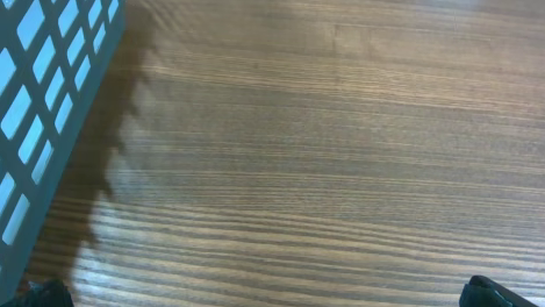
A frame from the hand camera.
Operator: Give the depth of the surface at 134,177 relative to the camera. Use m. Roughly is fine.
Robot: 0.27
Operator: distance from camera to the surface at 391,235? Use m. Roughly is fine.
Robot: 0.27
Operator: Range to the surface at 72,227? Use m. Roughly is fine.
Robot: 0.25
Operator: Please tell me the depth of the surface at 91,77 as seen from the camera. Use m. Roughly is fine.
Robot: 0.27
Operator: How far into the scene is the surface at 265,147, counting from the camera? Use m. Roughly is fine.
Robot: 0.30
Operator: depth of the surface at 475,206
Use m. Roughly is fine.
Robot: 0.29
